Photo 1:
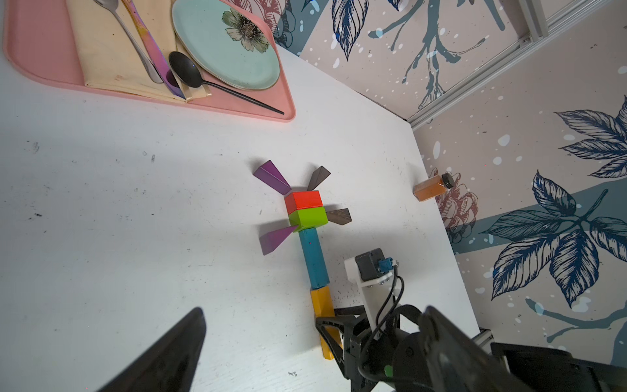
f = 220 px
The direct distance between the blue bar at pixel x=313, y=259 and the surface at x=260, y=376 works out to six inches.
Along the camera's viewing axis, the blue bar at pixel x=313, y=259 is fourteen inches out.
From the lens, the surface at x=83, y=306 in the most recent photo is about eight inches away.
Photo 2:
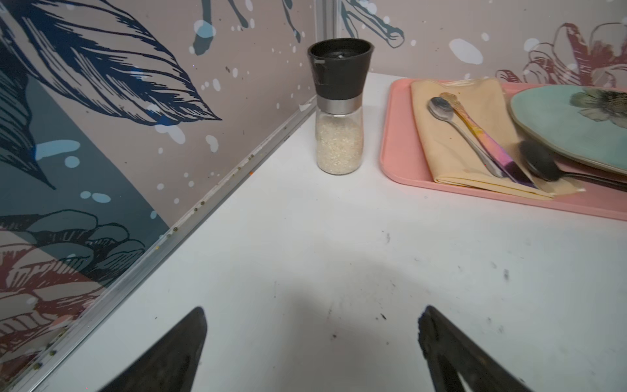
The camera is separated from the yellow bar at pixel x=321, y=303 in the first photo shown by fourteen inches.
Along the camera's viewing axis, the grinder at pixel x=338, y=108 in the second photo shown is nine inches out.
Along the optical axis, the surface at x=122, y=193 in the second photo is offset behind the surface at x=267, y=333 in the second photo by three inches.
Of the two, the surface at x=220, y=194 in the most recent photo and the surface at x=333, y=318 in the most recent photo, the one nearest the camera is the surface at x=333, y=318 in the most recent photo.
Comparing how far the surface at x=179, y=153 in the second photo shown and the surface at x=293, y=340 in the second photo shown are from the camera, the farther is the surface at x=179, y=153 in the second photo shown.
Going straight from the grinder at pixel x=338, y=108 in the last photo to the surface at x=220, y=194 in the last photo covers nine inches.
